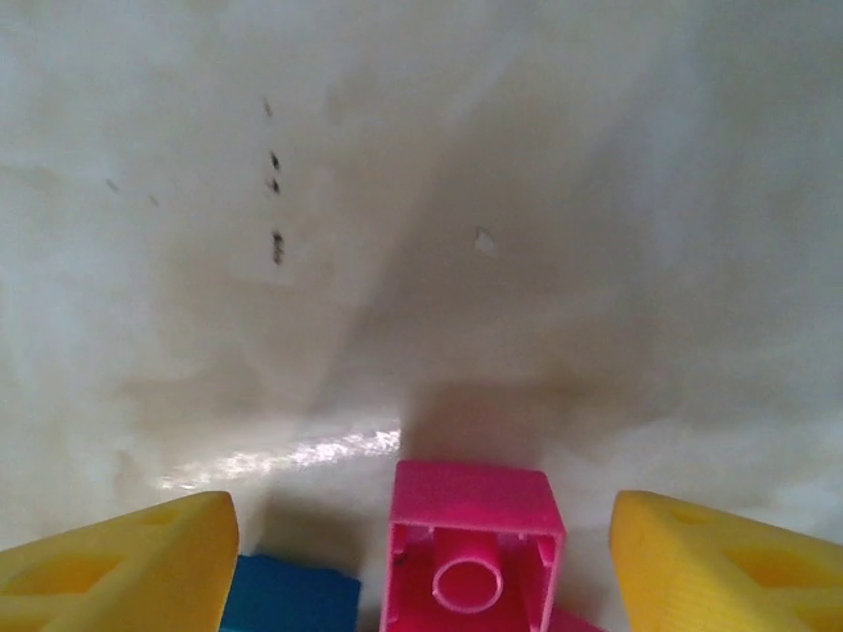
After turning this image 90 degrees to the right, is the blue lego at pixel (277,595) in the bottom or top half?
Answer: Top
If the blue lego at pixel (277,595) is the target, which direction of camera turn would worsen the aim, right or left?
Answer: Right
